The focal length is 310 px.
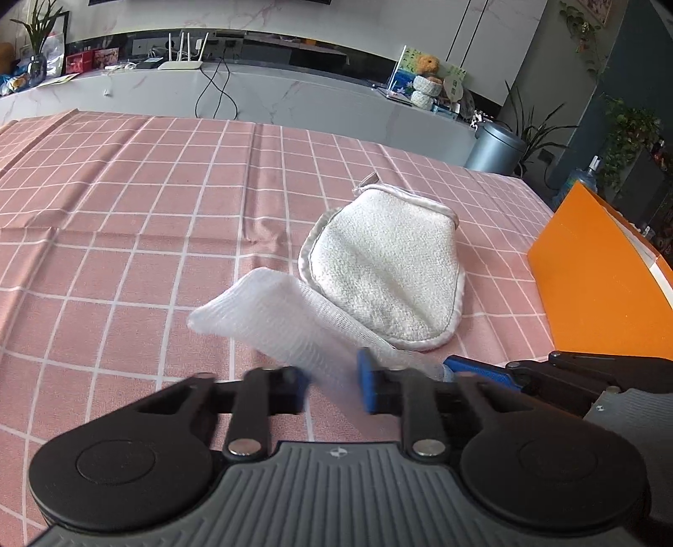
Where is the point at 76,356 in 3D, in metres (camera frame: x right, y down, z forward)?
(-0.145, 0.041, 0.125)

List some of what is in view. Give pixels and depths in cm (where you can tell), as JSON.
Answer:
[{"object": "pink checked worktop", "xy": [125, 235], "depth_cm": 19.4}, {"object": "thin white mesh cloth bag", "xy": [289, 320]}, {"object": "orange cardboard box", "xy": [597, 277], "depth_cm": 20.0}, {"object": "cream terry-cloth mitt", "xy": [388, 272], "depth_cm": 22.7}]

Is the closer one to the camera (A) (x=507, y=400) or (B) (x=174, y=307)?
(A) (x=507, y=400)

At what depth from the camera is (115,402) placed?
120mm

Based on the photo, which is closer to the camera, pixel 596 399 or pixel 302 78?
pixel 596 399

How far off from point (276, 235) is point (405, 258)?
100 millimetres

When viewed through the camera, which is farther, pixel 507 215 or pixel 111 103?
pixel 111 103

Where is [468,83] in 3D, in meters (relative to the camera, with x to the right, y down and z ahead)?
(0.740, -1.126, 1.406)

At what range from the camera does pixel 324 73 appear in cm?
130.7

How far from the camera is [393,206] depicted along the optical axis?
0.857 feet

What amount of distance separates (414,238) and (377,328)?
0.301 feet

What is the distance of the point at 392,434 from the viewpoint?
0.491 ft

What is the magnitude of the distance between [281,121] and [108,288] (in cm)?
130.8

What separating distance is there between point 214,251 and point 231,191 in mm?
81

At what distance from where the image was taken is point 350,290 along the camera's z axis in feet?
0.654

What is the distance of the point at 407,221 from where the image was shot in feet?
0.830

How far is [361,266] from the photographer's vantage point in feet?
0.705

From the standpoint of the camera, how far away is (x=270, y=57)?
121.8cm
